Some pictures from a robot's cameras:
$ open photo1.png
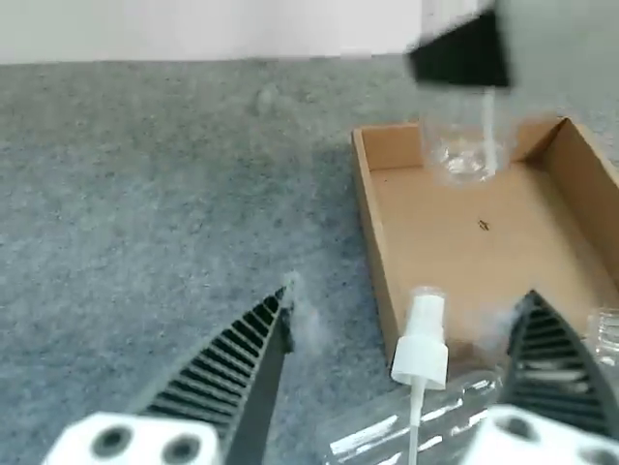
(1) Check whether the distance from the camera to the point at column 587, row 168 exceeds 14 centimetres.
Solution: Yes
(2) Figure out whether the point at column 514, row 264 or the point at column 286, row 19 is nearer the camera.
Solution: Closer: the point at column 514, row 264
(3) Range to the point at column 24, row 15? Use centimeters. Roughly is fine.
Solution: Roughly 39 centimetres from the viewpoint.
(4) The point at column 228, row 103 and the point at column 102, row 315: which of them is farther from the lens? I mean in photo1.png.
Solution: The point at column 228, row 103, by depth.
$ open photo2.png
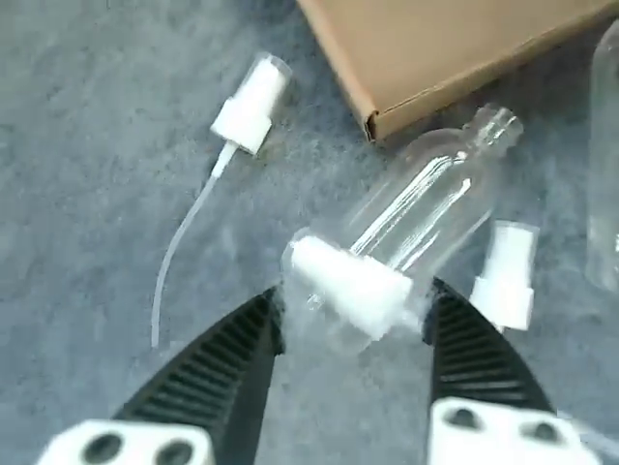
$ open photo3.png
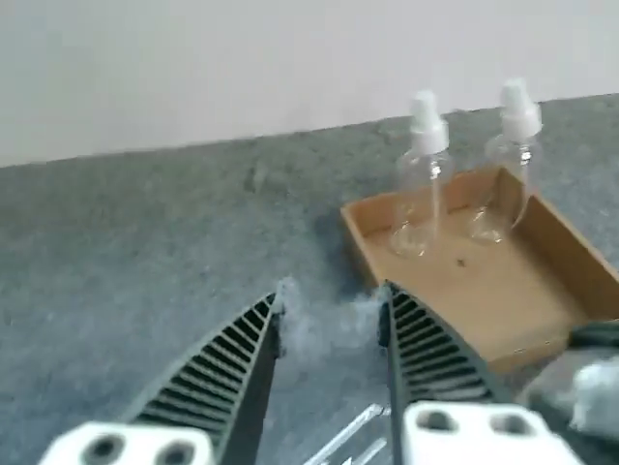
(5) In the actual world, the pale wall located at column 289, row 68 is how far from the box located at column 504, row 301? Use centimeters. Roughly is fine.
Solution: My estimate is 30 centimetres.
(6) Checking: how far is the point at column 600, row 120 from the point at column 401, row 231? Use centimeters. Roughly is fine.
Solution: Close to 28 centimetres.
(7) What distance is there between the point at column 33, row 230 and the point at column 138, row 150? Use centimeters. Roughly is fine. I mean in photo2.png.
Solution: Looks like 7 centimetres.
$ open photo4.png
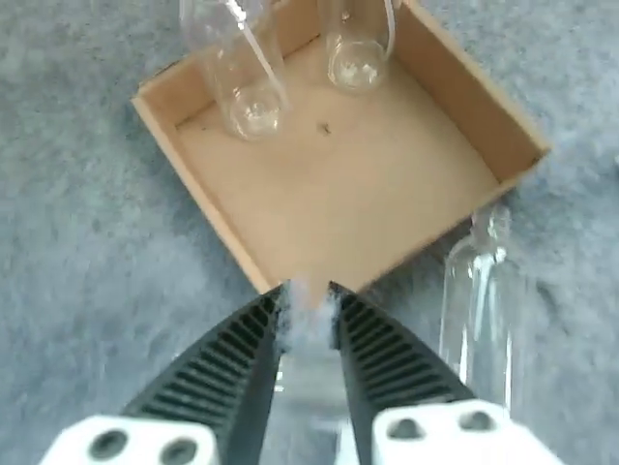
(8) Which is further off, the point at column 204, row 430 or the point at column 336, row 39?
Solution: the point at column 336, row 39
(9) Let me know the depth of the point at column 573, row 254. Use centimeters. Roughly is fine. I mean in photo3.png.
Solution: Its depth is about 32 centimetres.
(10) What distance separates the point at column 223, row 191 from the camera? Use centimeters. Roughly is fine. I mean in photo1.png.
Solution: Looks like 32 centimetres.
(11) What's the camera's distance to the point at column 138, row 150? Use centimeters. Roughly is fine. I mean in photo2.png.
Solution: It's roughly 22 centimetres from the lens.
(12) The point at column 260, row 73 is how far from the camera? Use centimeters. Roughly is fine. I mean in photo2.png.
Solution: 19 centimetres, roughly.
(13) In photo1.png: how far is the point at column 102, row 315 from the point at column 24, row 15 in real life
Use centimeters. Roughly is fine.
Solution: approx 31 centimetres
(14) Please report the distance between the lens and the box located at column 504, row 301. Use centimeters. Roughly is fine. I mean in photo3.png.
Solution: It's about 33 centimetres away.
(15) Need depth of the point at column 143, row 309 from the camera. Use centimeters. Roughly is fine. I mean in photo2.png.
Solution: The camera is 22 centimetres from the point at column 143, row 309.
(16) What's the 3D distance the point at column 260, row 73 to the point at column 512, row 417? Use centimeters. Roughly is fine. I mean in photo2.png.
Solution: About 16 centimetres, straight-line.
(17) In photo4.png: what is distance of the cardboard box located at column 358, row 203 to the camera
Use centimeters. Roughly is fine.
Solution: I'd estimate 25 centimetres.
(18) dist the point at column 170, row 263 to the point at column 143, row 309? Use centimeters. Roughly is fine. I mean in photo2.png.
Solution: It comes to 3 centimetres.
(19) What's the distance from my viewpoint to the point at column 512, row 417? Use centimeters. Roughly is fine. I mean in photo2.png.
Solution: It's about 8 centimetres away.
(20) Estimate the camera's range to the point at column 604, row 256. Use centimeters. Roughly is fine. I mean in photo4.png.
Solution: Approximately 23 centimetres.
